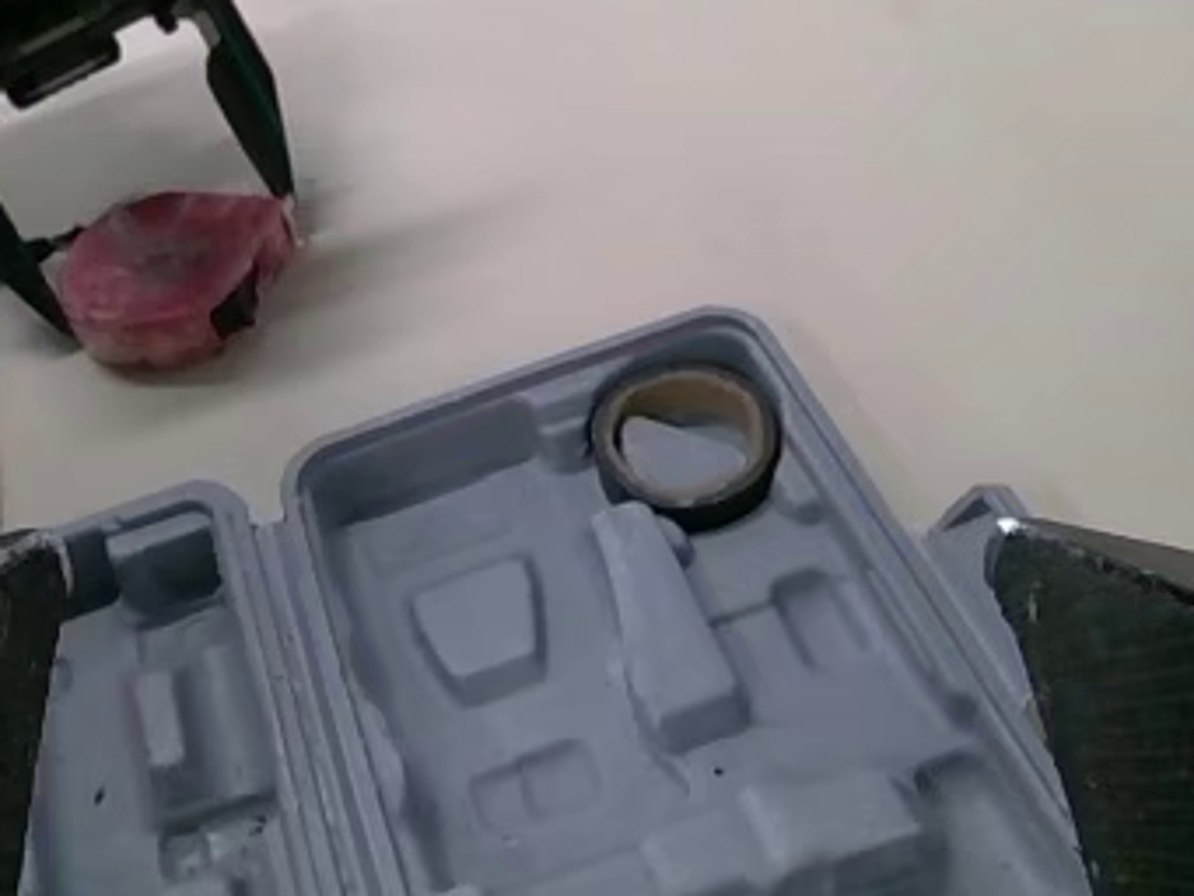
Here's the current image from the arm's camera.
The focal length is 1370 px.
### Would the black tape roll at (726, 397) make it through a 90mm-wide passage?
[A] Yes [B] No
[A]

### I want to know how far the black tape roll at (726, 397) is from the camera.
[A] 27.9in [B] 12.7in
[B]

